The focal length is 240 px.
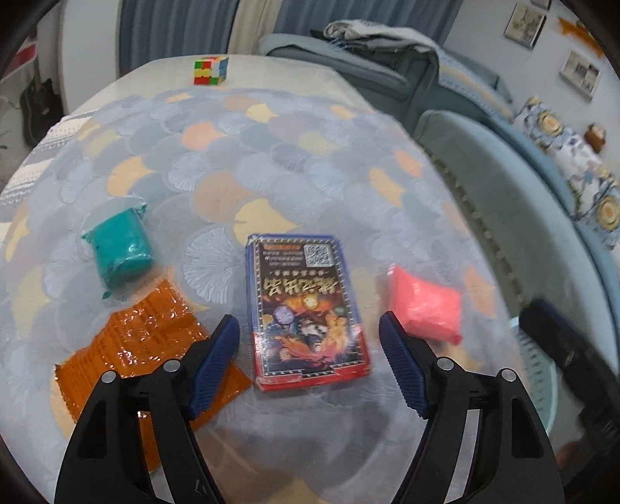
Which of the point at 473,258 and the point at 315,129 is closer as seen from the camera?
the point at 473,258

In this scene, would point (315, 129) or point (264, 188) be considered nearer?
point (264, 188)

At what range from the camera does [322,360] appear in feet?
0.358

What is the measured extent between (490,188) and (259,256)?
2.718 ft

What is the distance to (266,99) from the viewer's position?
296mm

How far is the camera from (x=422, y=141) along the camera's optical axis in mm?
896

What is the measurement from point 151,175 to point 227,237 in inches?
4.19

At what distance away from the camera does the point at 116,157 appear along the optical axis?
17.2 centimetres

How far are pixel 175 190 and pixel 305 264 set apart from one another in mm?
128

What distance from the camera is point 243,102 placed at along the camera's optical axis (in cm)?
27.7

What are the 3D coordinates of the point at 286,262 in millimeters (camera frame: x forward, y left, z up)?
(136, 13, -3)

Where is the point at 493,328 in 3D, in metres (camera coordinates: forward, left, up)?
(0.167, -0.171, -0.067)

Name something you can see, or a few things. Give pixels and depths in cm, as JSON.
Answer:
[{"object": "teal packet", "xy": [119, 248], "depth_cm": 10.5}, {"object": "pink packet", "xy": [424, 306], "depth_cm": 13.7}, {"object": "blue-and-red printed box", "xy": [305, 310], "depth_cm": 12.2}, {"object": "orange wrapper", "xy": [143, 349], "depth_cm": 9.4}]

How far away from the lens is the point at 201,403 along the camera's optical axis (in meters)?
0.064

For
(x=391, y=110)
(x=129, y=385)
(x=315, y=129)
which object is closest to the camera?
(x=129, y=385)

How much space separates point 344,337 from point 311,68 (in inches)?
31.31

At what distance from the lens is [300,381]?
101mm

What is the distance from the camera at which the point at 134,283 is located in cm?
12.0
